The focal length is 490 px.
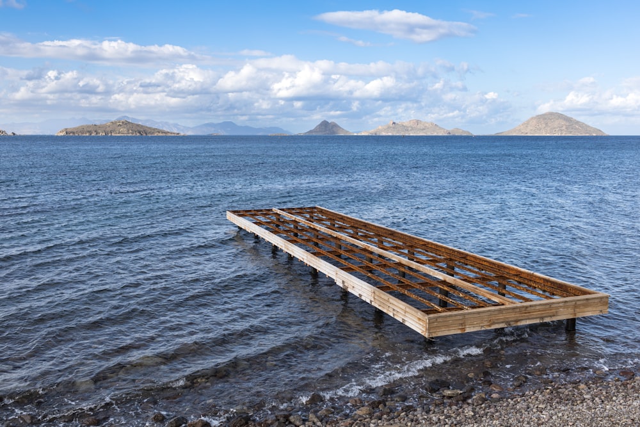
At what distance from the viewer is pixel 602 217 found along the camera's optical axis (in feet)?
110

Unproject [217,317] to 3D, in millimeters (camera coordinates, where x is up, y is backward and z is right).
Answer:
(-3404, -16016, -3372)

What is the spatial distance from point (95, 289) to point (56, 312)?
84.5 inches

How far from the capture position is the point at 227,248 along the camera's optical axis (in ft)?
81.0

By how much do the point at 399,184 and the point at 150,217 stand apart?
29.3 meters

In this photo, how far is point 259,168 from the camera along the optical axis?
7369 centimetres

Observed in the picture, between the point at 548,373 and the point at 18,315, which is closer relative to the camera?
the point at 548,373

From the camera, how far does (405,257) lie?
2192cm

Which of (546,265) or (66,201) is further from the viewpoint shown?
(66,201)

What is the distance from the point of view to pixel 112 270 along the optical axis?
808 inches

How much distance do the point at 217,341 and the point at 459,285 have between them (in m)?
7.62

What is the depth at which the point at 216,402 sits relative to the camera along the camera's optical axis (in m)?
11.1

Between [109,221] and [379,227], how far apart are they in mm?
16978

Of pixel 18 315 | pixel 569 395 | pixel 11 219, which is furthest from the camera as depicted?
pixel 11 219

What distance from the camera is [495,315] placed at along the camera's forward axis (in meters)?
12.9

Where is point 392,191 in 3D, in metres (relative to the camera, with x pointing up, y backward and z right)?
(2.10, -47.12, 7.02)

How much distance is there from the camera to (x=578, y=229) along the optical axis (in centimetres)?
2927

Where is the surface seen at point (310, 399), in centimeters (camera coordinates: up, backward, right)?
(-423, -1109, -21)

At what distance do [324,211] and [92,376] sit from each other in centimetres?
1825

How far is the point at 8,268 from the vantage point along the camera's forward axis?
808 inches

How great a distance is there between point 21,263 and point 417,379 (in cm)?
1807

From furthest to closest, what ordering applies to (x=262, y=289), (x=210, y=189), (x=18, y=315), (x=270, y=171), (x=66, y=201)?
(x=270, y=171), (x=210, y=189), (x=66, y=201), (x=262, y=289), (x=18, y=315)

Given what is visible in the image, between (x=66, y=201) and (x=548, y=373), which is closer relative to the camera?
(x=548, y=373)
